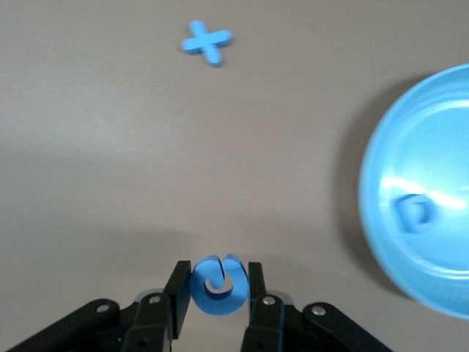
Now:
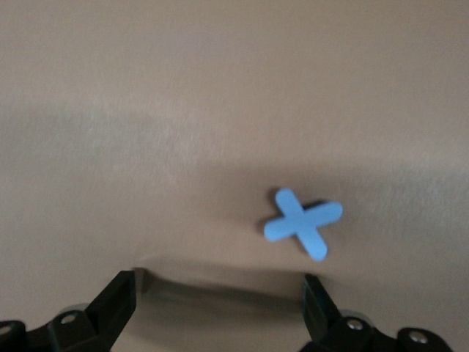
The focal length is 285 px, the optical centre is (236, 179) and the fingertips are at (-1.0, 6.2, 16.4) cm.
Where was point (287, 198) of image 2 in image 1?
[197, 25]
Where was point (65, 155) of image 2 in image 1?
out of view
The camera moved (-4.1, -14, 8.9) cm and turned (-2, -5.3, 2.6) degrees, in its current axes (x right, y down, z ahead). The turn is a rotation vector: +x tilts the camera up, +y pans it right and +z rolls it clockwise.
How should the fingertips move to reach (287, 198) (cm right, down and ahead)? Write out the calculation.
Match in image 1: (197, 25)
Lens distortion: small
Without the rotation = (197, 25) rotated by (2, 5.3, -2.6) degrees = (216, 15)
Disparity in y = 15 − 198 = -183 px
Pixels from centre = 15 − 179 = -164 px
Depth = (focal length × move down − pixels from centre × move ahead) ÷ disparity = (285 × (-14) − (-164) × 8.9) ÷ (-183) = (-3990 − (-1459.6)) ÷ (-183) = -2530.4 ÷ (-183) = 13.8 cm
Right of the camera = (x − centre x) × depth ÷ focal length = (287 − 236) × 13.8 ÷ 285 = 2.5 cm
Down from the camera = (y − centre y) × depth ÷ focal length = (198 − 179) × 13.8 ÷ 285 = 0.9 cm
From the fingertips = (right, down, depth) − fingertips = (2.5, 0.9, 13.8) − (-1.0, 6.2, 16.4) = (3.5, -5.3, -2.6) cm
If I closed now, would that point be between the fingertips? no
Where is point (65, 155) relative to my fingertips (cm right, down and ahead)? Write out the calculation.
Match in image 1: out of view, so can't triangulate
Depth by eye ≈ 14.9 cm
Right of the camera = (x − centre x) × depth ÷ focal length = (65 − 236) × 14.9 ÷ 285 = -8.9 cm
Down from the camera = (y − centre y) × depth ÷ focal length = (155 − 179) × 14.9 ÷ 285 = -1.3 cm
From the fingertips = (right, down, depth) − fingertips = (-8.9, -1.3, 14.9) − (-1.0, 6.2, 16.4) = (-7.9, -7.5, -1.5) cm
If I closed now, would that point be between the fingertips? no
